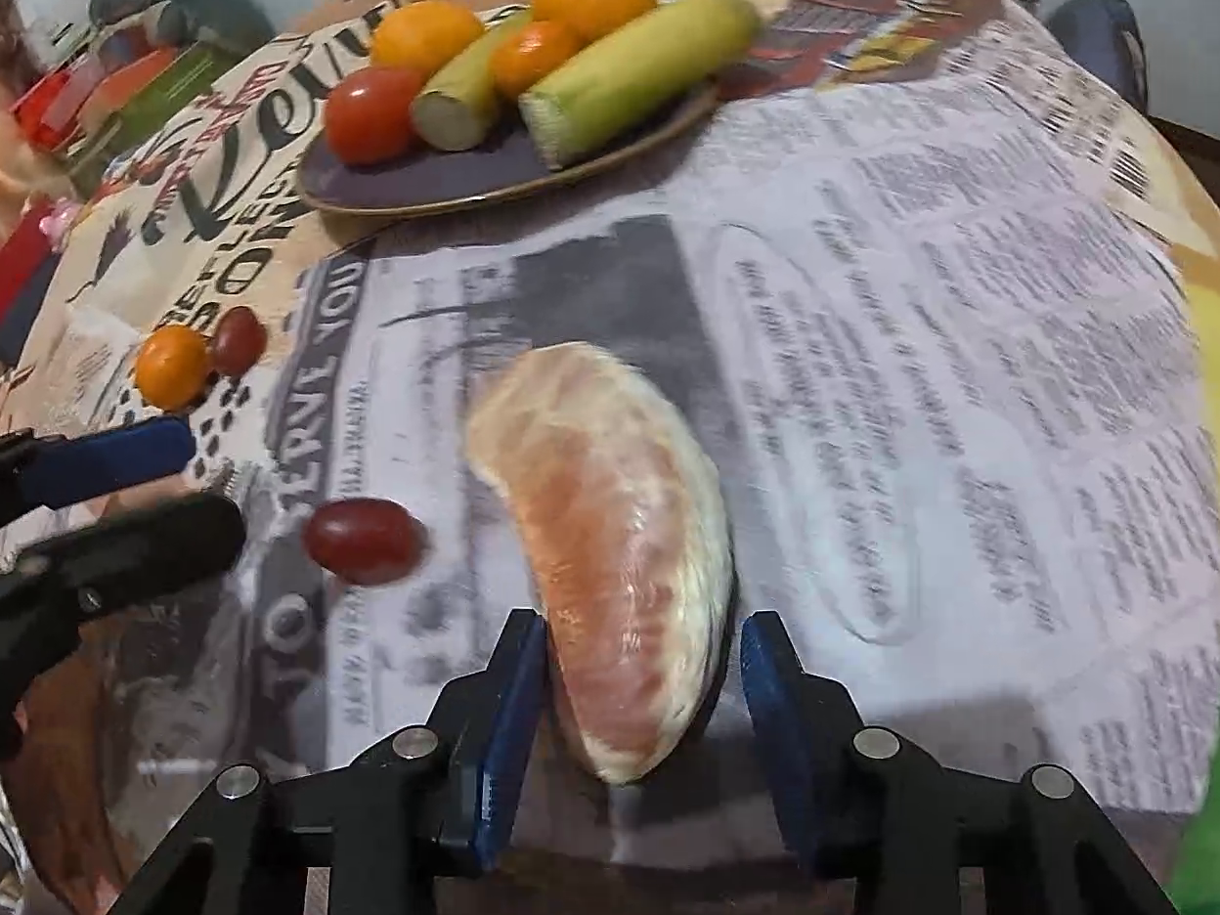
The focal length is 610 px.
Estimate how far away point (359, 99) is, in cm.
20.0
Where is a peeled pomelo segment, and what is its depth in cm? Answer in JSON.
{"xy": [617, 548], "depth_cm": 11.5}
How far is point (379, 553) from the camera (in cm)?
13.4
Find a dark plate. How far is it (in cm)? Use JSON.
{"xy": [423, 178], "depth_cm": 21.9}
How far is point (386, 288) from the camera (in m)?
0.192
